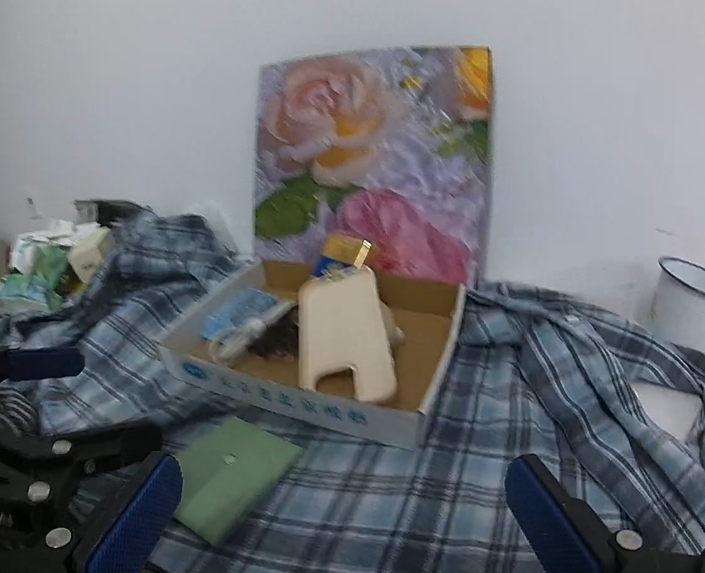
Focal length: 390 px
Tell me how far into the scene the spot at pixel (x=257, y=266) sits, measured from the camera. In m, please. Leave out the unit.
0.443
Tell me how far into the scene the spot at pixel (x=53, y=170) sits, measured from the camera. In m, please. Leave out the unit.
0.729
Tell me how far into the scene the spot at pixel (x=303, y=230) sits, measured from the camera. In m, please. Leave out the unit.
0.483
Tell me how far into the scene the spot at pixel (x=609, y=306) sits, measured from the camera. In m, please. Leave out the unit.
0.433
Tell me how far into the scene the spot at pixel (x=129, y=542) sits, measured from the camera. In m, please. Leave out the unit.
0.062
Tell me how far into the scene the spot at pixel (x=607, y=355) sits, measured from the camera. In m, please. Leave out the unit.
0.269
